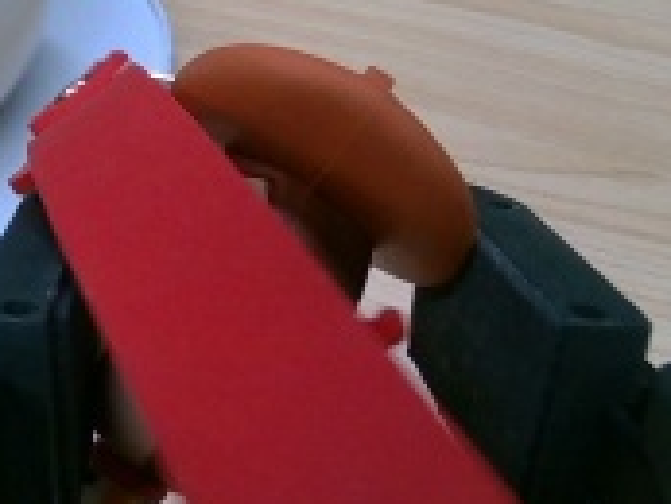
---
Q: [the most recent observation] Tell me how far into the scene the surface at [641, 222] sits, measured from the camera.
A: 25.1 cm.
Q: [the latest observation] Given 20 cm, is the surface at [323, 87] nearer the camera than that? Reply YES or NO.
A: YES.
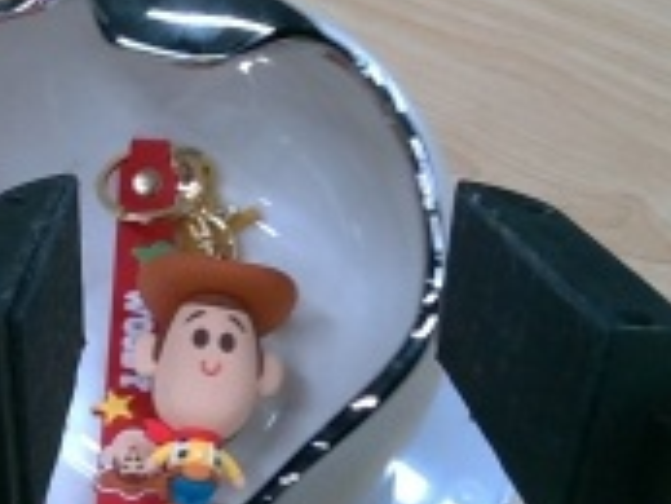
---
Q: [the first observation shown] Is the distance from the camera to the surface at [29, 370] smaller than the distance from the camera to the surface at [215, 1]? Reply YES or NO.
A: YES.
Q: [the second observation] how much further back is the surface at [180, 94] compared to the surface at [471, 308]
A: The surface at [180, 94] is 12.5 cm farther back.
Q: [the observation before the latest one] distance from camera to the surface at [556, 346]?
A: I'd estimate 7.6 cm.
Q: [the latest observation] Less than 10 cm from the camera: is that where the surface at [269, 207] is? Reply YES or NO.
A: NO.
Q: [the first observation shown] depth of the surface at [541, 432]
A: Around 7.9 cm.
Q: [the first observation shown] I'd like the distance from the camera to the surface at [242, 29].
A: Its depth is about 30.0 cm.
